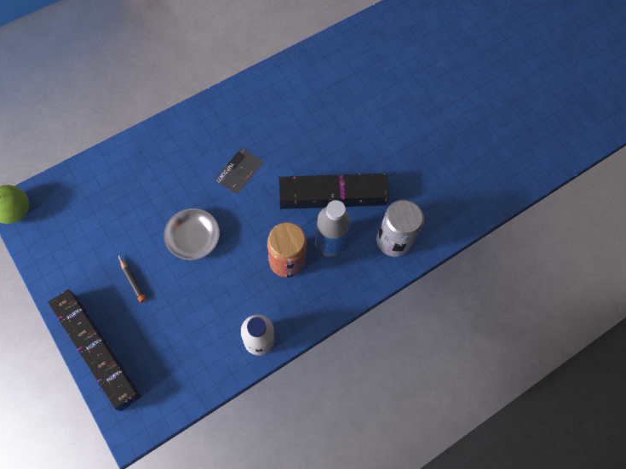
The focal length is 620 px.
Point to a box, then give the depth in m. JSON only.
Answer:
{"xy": [94, 350], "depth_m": 1.035}

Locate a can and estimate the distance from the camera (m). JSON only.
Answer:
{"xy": [399, 227], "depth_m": 1.047}

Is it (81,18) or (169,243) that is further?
(81,18)

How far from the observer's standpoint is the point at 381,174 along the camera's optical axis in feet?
3.846

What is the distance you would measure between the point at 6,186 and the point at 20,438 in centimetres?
84.8

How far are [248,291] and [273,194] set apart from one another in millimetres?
196

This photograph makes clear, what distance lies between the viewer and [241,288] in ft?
3.692

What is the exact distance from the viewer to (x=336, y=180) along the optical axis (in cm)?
116.4

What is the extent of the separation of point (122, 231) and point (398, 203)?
50.7 centimetres

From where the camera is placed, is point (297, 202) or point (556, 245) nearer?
point (297, 202)

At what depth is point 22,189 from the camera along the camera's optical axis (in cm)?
117.5

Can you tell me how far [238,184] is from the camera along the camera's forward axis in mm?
1196

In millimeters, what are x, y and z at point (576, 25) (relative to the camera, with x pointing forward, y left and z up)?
(1361, -579, 459)

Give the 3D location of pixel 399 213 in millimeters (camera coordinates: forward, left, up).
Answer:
(1056, -146, 36)

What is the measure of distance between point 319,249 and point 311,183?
126 mm

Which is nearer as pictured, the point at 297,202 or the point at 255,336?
the point at 255,336

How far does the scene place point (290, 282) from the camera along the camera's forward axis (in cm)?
113.3

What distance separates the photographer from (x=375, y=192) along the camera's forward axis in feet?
3.800

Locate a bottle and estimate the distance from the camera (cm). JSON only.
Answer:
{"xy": [258, 334], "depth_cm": 98.4}

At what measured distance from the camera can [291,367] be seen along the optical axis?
5.708ft
